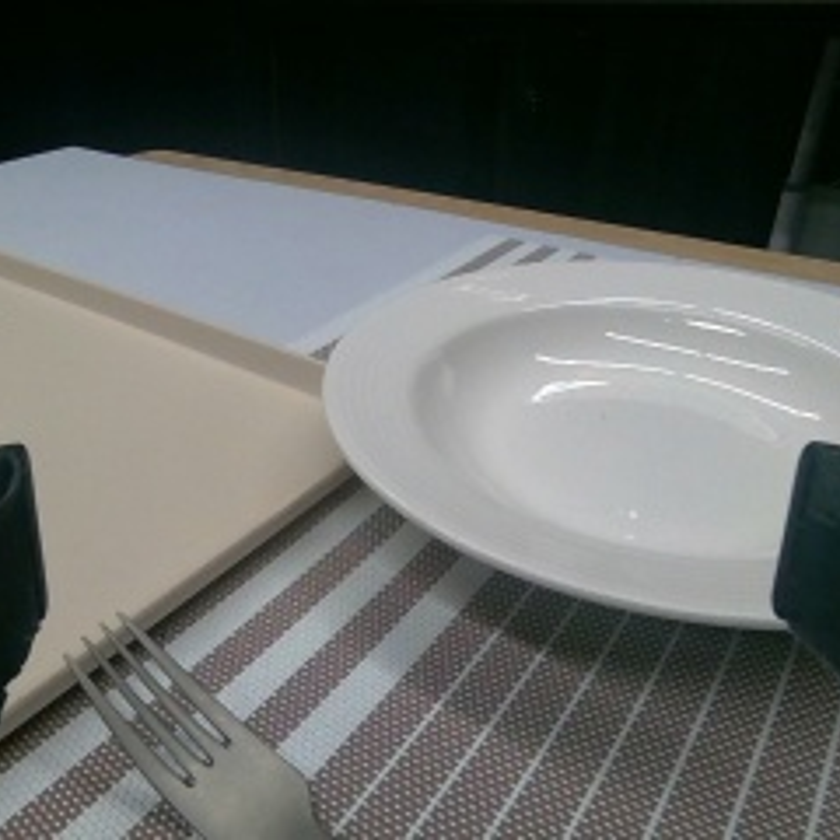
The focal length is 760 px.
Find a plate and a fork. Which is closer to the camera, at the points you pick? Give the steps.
Plate: at (579, 407), depth ≈ 28.6 cm
Fork: at (211, 768), depth ≈ 17.0 cm
Comparison: 17.0 < 28.6
Answer: fork
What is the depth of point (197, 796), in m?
0.165
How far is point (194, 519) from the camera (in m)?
0.243
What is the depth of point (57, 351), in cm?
35.5
